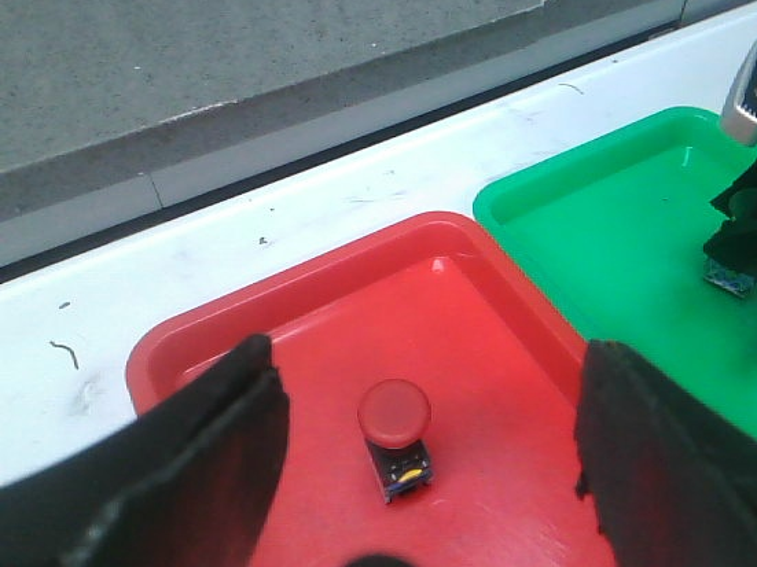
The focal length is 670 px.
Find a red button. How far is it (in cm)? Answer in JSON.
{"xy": [394, 408], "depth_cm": 35.2}
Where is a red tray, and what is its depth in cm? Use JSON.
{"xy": [422, 302], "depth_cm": 49.6}
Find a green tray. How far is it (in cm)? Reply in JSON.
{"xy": [606, 223], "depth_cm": 55.5}
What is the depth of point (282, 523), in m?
0.386
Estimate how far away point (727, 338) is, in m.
0.477
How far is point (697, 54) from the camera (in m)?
0.741
